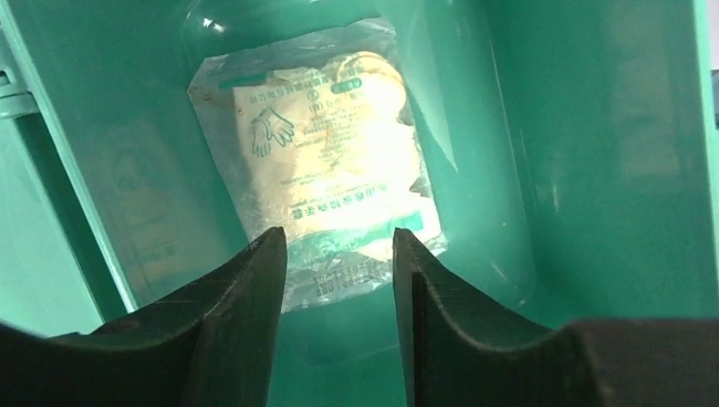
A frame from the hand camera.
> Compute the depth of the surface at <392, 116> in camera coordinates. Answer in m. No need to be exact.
About 0.22 meters.
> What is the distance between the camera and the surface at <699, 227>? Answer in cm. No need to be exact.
About 13 centimeters.
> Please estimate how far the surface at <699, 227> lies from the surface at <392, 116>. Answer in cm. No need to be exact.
About 13 centimeters.
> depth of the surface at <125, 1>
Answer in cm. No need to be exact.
About 15 centimeters.
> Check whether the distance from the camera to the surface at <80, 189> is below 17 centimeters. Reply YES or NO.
YES.
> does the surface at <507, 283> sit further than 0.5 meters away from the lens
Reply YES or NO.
NO.
